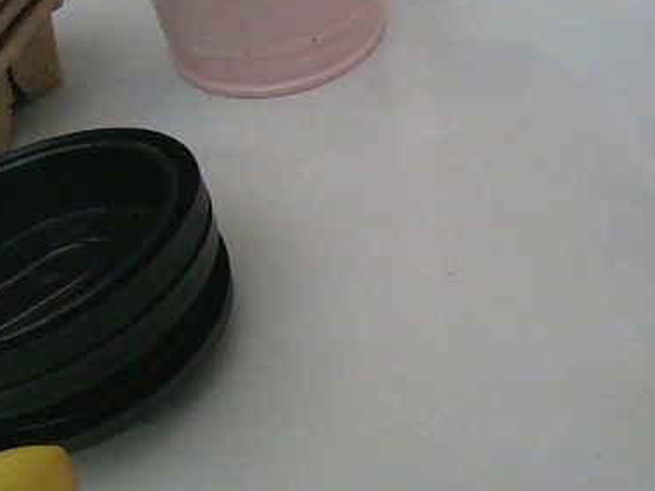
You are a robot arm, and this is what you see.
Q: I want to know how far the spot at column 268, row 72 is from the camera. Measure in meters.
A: 0.257 meters.
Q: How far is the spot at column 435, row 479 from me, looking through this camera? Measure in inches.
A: It's about 6.3 inches away.
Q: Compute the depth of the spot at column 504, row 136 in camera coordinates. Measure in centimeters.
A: 23.1 centimeters from the camera.
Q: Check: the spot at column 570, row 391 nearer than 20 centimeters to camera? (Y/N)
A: Y
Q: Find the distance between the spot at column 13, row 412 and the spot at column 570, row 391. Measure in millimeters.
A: Around 127 millimeters, point to point.
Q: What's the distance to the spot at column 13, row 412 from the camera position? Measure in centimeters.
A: 14.8 centimeters, roughly.
